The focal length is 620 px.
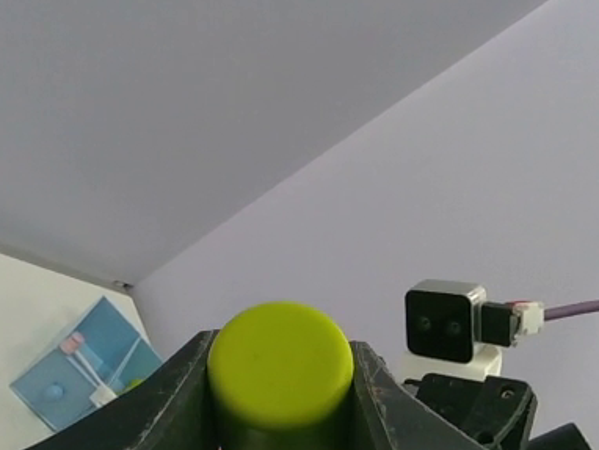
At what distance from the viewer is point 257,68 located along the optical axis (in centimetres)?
80.7

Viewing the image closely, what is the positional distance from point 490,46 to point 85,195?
0.65 metres

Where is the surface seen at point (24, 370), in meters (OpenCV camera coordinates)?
(-0.313, 0.166, 0.688)

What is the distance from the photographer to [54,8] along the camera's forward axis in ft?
2.01

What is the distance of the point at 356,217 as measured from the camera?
0.97 m

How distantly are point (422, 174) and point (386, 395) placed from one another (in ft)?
2.88

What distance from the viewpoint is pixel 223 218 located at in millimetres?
1045

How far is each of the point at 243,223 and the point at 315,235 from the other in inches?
5.23

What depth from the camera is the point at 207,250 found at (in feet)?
3.44

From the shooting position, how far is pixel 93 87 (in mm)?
709

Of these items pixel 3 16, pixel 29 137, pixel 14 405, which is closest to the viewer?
pixel 3 16

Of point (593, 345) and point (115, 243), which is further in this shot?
point (115, 243)

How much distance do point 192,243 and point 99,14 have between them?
48.6 centimetres

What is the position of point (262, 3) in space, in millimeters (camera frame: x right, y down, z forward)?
(-42, -253, 732)

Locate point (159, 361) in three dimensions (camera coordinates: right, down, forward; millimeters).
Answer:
(-191, 186, 827)

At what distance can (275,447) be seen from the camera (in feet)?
0.38

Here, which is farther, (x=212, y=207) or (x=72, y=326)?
(x=212, y=207)

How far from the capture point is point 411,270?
0.91 meters

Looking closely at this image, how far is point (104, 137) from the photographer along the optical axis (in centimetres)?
77.9

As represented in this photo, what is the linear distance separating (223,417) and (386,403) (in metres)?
0.04

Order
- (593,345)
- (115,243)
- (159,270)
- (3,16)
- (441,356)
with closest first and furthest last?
(441,356), (3,16), (593,345), (115,243), (159,270)

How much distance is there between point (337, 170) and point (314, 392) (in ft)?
2.96

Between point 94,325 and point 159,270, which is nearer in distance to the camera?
point 94,325
